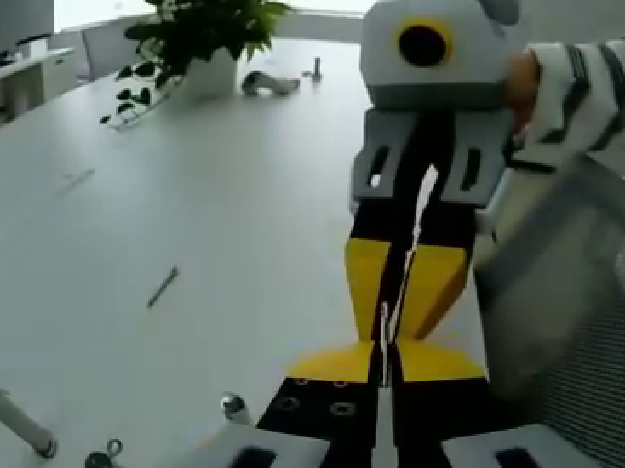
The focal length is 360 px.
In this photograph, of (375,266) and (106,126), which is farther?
(106,126)

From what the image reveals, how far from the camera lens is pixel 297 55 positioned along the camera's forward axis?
1315 mm

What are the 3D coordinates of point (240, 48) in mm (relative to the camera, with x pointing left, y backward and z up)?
(174, -715, 402)

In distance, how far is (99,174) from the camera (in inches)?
19.83

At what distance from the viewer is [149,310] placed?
0.998ft

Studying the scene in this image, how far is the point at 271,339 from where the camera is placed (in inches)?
11.31

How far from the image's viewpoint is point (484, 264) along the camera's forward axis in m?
0.338

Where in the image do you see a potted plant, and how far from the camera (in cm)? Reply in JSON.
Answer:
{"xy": [210, 24], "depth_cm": 70.4}

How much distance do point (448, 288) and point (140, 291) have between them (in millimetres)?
292

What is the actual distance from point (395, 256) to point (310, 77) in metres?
0.980

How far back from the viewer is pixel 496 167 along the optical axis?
150 millimetres

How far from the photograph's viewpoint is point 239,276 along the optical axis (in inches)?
13.60

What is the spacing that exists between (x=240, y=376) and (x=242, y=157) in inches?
14.96

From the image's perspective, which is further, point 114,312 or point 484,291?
point 484,291

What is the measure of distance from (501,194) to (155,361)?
27.4 cm

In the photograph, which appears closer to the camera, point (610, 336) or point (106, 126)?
point (610, 336)

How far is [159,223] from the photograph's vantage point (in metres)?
0.409

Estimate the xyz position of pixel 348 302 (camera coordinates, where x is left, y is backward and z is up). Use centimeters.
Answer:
(-3.1, -32.0, -6.2)
